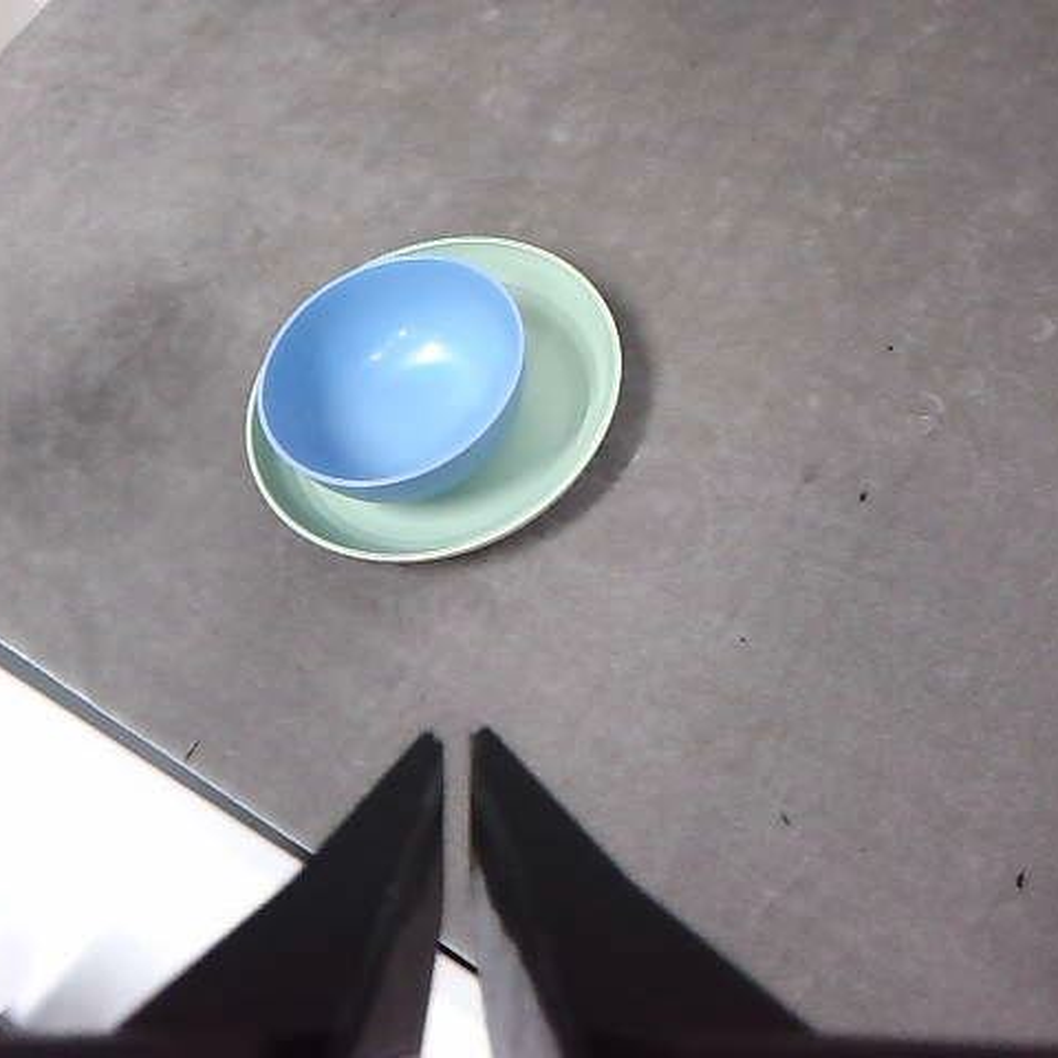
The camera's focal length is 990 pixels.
Measured in 3D, the distance from the blue bowl seen at column 386, row 384 to the green plate seen at column 563, row 413 is 9.8 centimeters.
The physical width of the blue bowl comes out to 12.9 centimeters.
